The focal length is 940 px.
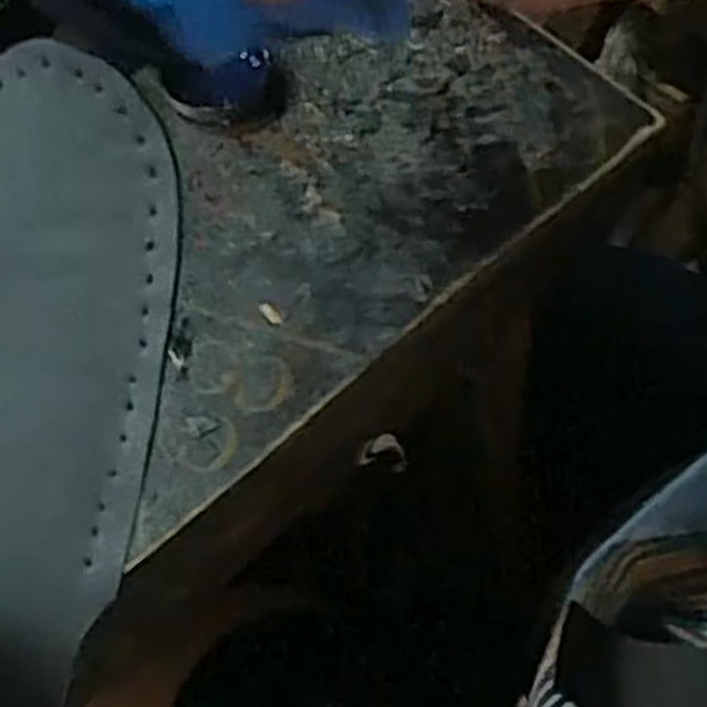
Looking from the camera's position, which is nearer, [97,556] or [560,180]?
[97,556]

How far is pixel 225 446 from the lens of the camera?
27.9 cm

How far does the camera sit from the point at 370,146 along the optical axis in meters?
0.33

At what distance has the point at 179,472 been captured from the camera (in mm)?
276

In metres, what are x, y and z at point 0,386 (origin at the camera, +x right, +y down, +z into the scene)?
(-0.076, 0.007, 0.196)

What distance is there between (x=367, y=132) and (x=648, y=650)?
0.621ft

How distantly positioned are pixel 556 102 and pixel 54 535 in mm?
238

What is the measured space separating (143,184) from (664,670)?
205mm

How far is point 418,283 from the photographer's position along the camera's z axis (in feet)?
1.00

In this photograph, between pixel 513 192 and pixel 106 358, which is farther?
pixel 513 192

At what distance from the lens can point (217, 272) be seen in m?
0.31

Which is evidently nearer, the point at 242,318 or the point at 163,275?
the point at 163,275

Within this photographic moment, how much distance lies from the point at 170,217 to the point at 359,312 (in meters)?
0.12

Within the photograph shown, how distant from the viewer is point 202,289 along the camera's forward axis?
303 millimetres

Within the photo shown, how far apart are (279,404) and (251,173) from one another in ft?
0.30

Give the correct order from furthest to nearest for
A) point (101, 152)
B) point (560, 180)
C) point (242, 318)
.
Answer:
point (560, 180), point (242, 318), point (101, 152)

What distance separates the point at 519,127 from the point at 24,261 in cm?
20.5

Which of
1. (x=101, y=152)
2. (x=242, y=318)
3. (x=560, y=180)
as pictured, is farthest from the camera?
(x=560, y=180)

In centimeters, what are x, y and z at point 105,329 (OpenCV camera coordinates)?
(-5.1, -0.5, 19.0)

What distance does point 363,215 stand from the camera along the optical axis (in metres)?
0.32

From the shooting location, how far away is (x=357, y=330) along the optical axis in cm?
29.7

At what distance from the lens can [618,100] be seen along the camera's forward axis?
0.35 m

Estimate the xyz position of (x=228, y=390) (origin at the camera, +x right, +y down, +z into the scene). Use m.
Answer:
(-0.039, 0.011, 0.288)
